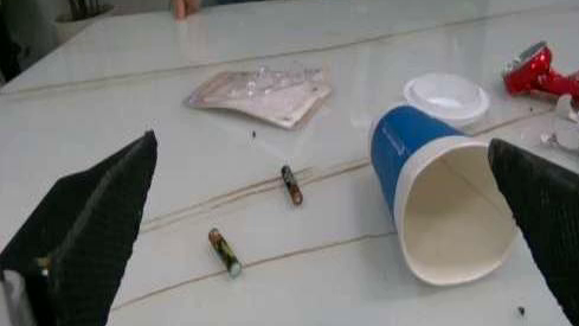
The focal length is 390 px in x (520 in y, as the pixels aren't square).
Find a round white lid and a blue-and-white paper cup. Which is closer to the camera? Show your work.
Round white lid: at (451, 98), depth ~ 43.5 cm
Blue-and-white paper cup: at (451, 213), depth ~ 28.3 cm
Depths: 28.3 < 43.5
Answer: blue-and-white paper cup
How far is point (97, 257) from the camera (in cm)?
8.2
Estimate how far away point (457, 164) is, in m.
0.271
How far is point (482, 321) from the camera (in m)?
0.237
